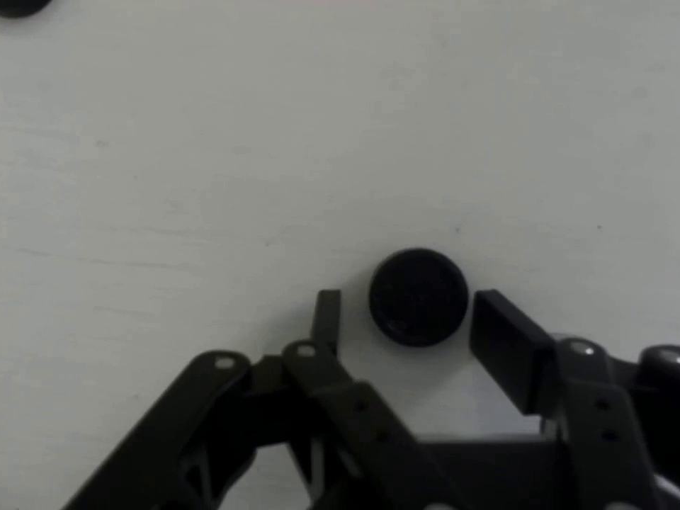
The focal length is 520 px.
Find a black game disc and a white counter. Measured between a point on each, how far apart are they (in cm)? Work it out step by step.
Black game disc: at (419, 297), depth ~ 16.4 cm
White counter: at (144, 178), depth ~ 16.8 cm
Offset in the image plane ~ 9.6 cm
Depth offset = 16.8 - 16.4 = 0.4 cm
Distance = sqrt(offset in the image plane**2 + depth offset**2) = sqrt(9.6**2 + 0.4**2) = 9.6 cm
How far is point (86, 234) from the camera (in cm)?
16.9
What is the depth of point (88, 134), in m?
0.166
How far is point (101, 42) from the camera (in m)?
0.164
